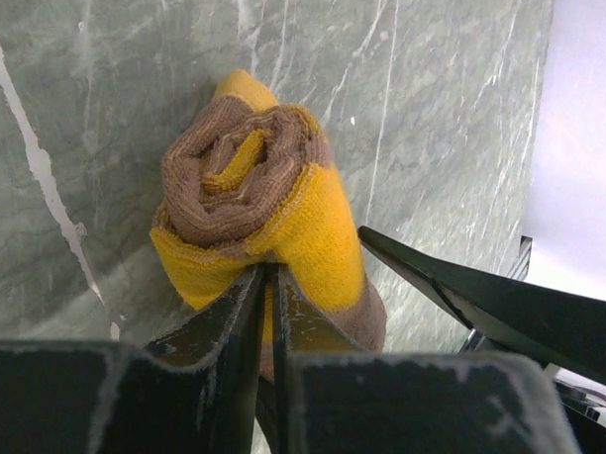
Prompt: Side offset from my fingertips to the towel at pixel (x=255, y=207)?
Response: Left 2 mm.

